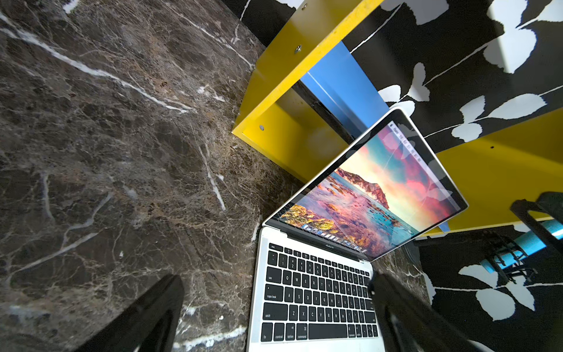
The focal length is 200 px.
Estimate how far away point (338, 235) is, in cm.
33.1
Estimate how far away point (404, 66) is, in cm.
48.3
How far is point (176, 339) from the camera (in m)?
0.176
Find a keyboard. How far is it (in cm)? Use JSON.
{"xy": [317, 297], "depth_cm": 29.8}
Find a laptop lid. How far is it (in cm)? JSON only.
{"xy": [384, 193], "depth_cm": 27.1}
